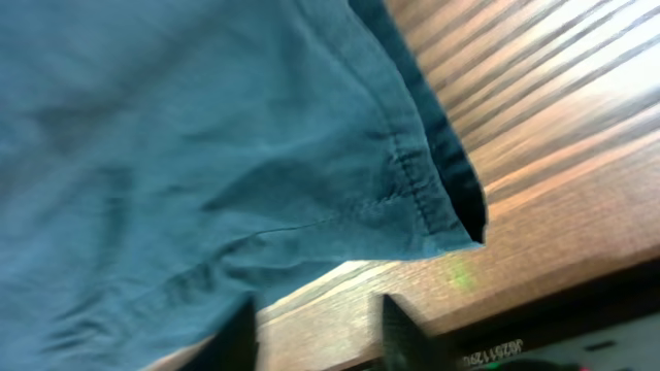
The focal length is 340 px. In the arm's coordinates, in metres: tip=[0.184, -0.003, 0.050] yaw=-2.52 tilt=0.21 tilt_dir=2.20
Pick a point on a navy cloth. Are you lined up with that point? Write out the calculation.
Navy cloth: at (232, 156)
Going straight down, the gripper lands at: (327, 180)
Gap right in the image ≈ -0.038 m
Gap up in the image ≈ 0.012 m
Image right, in the arm's axes = (cos(yaw), sin(yaw)) = (cos(-2.52), sin(-2.52)) = (-0.813, -0.582)
Image up, in the arm's axes = (-sin(yaw), cos(yaw)) = (0.582, -0.813)
Move = gap right * image right + gap up * image up = -0.038 * (-0.813, -0.582) + 0.012 * (0.582, -0.813) = (0.038, 0.012) m
Goal = tip + move = (0.184, -0.003) + (0.038, 0.012) = (0.222, 0.009) m
Distance to move = sqrt(0.038^2 + 0.012^2) = 0.040 m
Lined up (within 0.02 m)? 0.040 >= 0.02, so no
